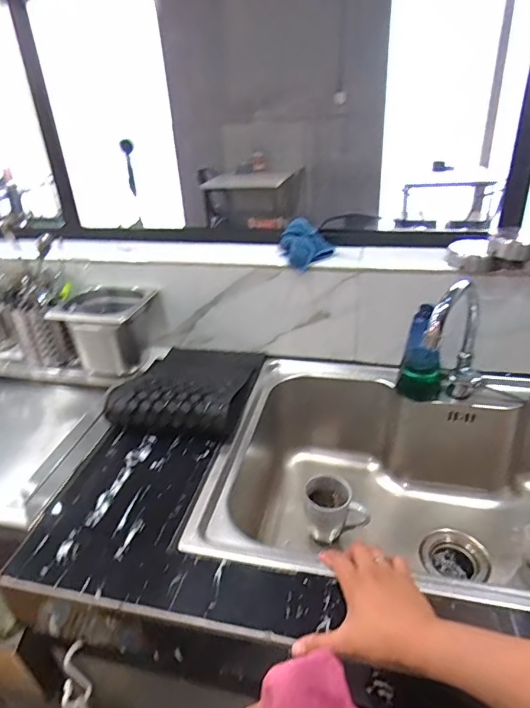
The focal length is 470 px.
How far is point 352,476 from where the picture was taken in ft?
3.304

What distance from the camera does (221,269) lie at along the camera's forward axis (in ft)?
3.207

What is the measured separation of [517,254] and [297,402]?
0.499 metres

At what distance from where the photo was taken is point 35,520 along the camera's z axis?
2.126ft

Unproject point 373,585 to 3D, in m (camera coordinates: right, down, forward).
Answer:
(0.117, 0.250, 0.504)

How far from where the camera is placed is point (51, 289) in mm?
1005

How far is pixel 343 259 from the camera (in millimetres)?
918

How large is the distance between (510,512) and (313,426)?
41.9 centimetres

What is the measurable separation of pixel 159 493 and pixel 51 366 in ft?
1.596

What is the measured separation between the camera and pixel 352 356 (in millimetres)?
960

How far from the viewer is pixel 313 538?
866mm

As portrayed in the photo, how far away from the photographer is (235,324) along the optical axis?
3.240ft

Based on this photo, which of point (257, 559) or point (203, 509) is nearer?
point (257, 559)

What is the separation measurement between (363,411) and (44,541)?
62.5cm

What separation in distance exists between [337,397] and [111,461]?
18.30 inches

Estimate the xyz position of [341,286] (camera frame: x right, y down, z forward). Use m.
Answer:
(0.148, -0.131, 0.903)

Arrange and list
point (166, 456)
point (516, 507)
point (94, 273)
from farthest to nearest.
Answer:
point (94, 273) > point (516, 507) > point (166, 456)

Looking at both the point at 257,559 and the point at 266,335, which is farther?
the point at 266,335

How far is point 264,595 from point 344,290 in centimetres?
56.4

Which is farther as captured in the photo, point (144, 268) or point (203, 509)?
point (144, 268)

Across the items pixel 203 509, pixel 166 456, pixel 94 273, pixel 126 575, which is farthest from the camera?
pixel 94 273

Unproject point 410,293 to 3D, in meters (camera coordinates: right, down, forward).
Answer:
(0.272, -0.113, 0.869)

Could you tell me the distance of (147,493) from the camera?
0.680 meters
